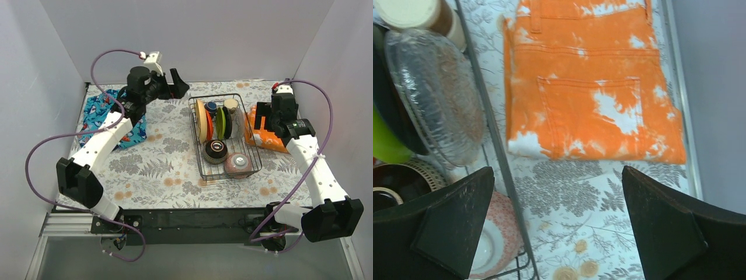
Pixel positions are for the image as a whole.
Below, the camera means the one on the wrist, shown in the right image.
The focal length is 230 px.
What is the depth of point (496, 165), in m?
0.347
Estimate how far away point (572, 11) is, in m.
0.318
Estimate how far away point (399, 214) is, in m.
0.073
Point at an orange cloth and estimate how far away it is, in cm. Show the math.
Location: (594, 88)
Edges: (505, 82), (666, 82)
Size in the image = 666 - 505 = 161 px
True size ≈ 23.9 cm
Depth = focal length · true size / size in the image = 230 · 23.9 / 161 = 34.1 cm
